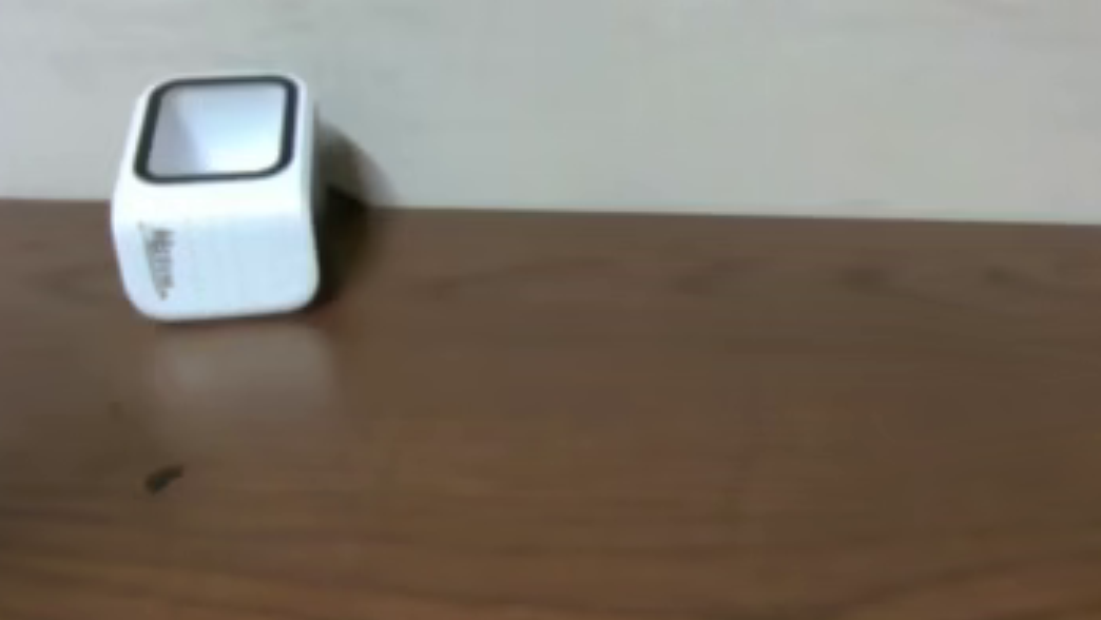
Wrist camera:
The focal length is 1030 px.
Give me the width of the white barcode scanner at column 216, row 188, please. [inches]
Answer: 3.5
